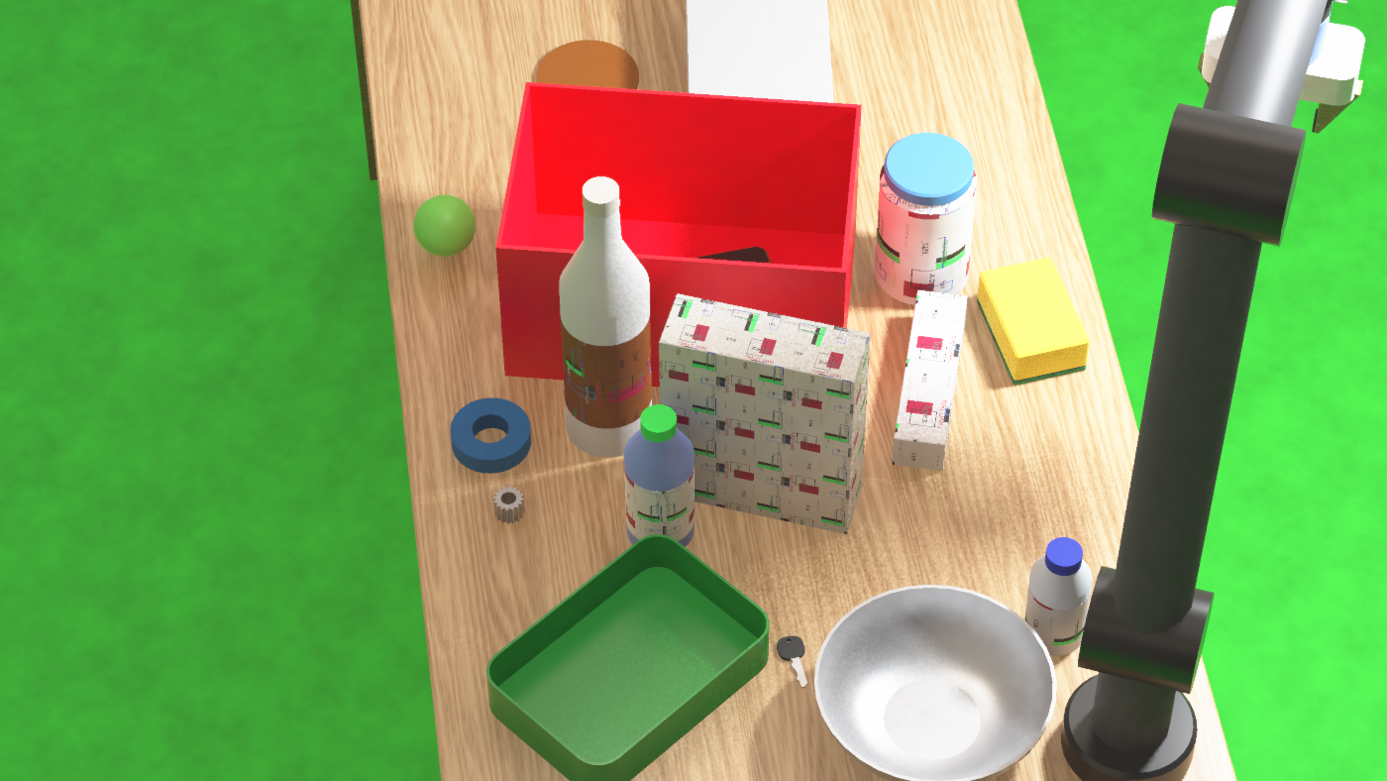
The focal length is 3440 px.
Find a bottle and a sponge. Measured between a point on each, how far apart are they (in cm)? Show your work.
Bottle: pixel (660, 479), depth ≈ 286.4 cm
Sponge: pixel (1032, 321), depth ≈ 305.9 cm
Offset across the image ≈ 35.6 cm
Depth offset = 305.9 - 286.4 = 19.5 cm
Total distance = √(offset across the image² + depth offset²) = √(35.6² + 19.5²) = 40.6 cm
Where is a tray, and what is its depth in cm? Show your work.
Position in the image: (628, 662)
Opposite edges: (529, 745), (726, 580)
Apparent size = √((726 - 529)² + (745 - 580)²) = 257 px
Physical size ≈ 22.2 cm
Depth = focal length · physical size / apparent size = 3440 · 22.2 / 257 = 297.2 cm
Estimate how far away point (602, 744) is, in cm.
281.7
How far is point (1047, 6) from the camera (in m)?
4.505
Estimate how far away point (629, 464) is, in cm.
287.3
